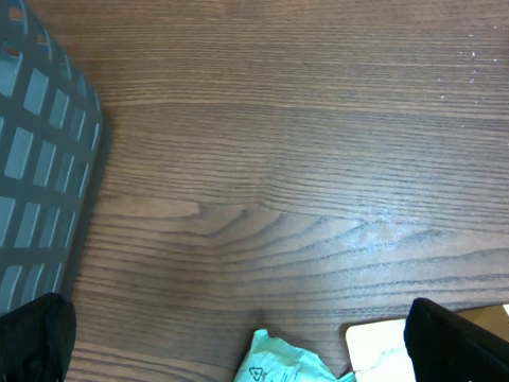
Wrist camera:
Move the end effector until it points at the teal pouch at column 283, row 363 — how far in each direction, sideways and vertical? Tell me briefly.
3 cm right and 14 cm down.
Along the approach direction, how far is the teal pouch at column 283, row 363 past the fingertips? Tell me briefly.
9 cm or so.
